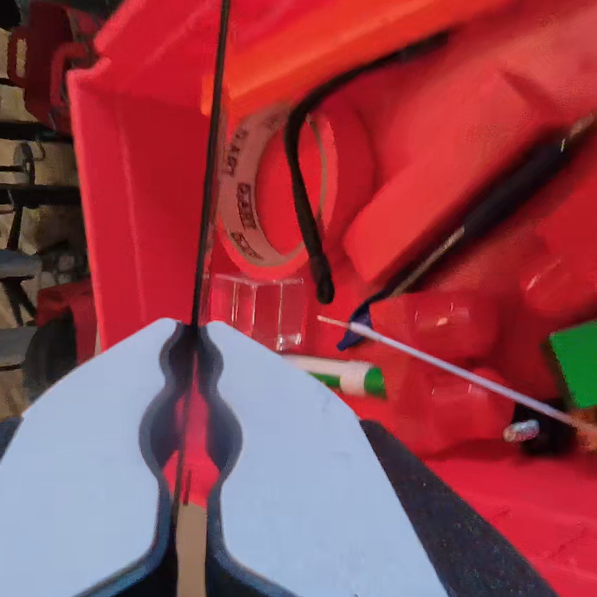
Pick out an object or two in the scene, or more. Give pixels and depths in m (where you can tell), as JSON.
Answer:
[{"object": "thin dark metal plate", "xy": [219, 63]}, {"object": "tape roll", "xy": [255, 200], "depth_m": 0.343}, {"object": "black pen", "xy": [492, 206], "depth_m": 0.235}, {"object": "red bin", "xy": [140, 171], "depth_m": 0.308}]

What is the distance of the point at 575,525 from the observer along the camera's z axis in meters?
0.175

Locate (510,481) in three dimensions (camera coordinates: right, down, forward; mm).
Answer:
(72, 67, 211)

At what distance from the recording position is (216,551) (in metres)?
0.068

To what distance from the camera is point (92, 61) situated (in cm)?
148.6

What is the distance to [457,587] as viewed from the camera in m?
0.070

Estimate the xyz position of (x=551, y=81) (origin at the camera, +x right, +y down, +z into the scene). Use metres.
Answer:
(0.084, -0.074, 0.232)

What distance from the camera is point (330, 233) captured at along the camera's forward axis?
27.7cm

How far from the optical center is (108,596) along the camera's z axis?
59 millimetres

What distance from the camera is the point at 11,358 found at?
194.8 centimetres

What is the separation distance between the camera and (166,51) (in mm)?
270
